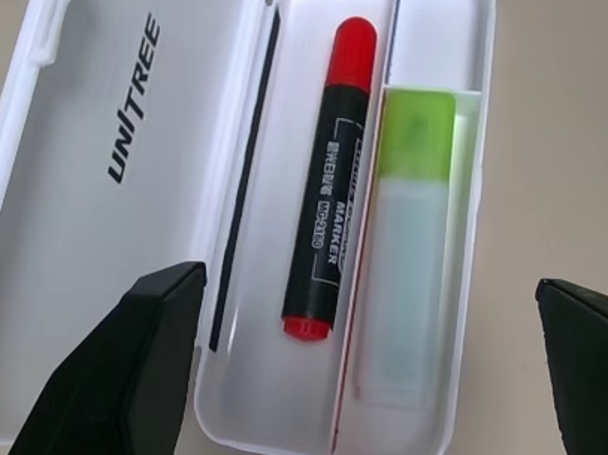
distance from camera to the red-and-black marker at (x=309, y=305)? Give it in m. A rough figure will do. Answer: 0.20 m
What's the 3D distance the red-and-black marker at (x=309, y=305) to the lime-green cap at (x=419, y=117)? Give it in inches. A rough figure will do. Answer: 3 in
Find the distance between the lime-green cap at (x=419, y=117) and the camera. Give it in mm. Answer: 214 mm
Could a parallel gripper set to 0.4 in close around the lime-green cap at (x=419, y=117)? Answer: No
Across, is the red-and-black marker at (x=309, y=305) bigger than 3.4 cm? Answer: No
